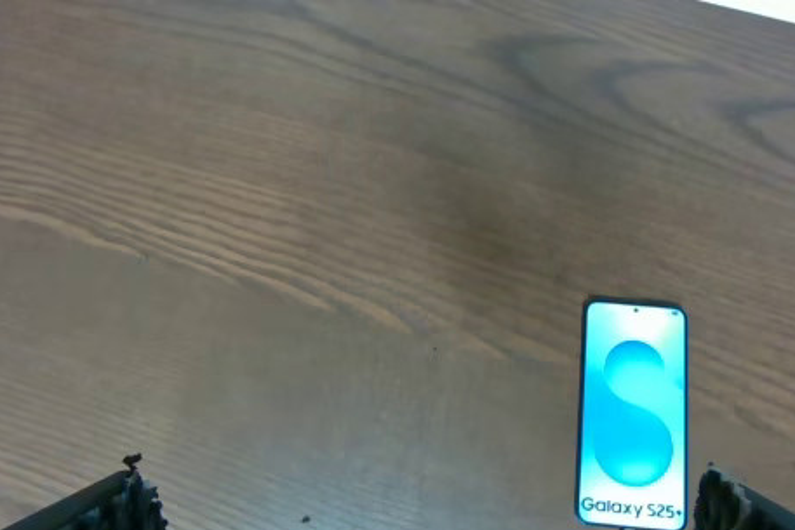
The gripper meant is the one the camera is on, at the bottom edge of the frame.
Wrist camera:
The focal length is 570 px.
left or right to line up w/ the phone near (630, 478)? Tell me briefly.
right
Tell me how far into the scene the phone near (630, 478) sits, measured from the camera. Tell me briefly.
38.8 cm.
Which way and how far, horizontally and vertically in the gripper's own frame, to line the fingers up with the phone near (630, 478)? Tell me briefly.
Shift 13.7 cm right and 20.1 cm down.
